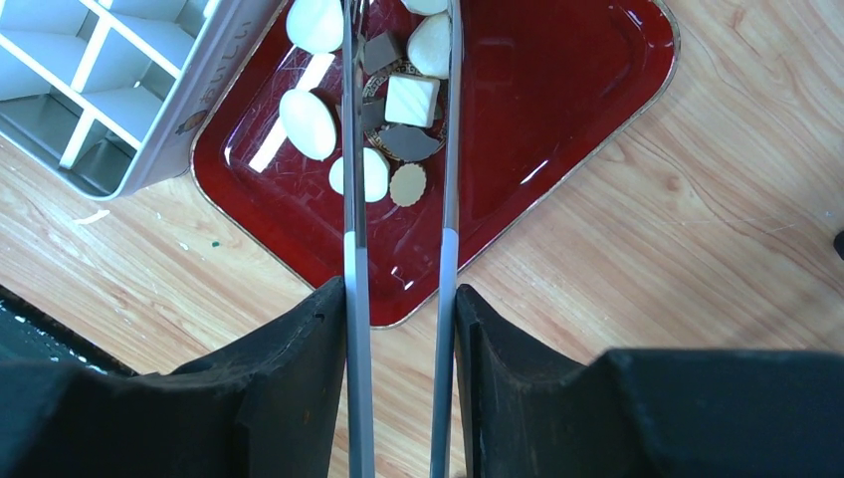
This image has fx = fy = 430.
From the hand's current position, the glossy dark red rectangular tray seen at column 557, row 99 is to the right.
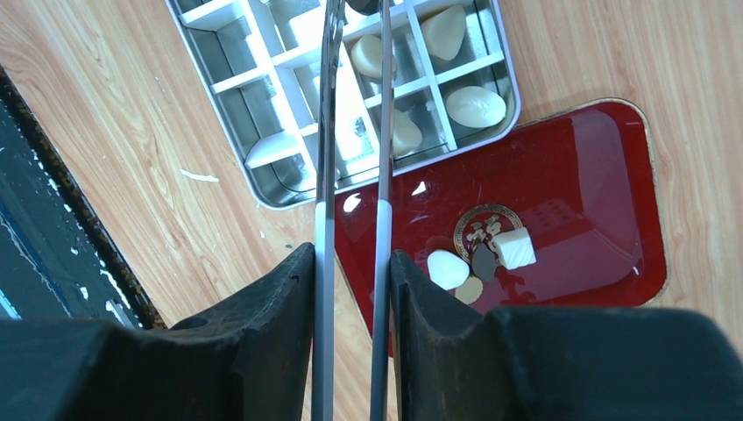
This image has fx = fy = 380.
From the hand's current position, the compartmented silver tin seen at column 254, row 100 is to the left.
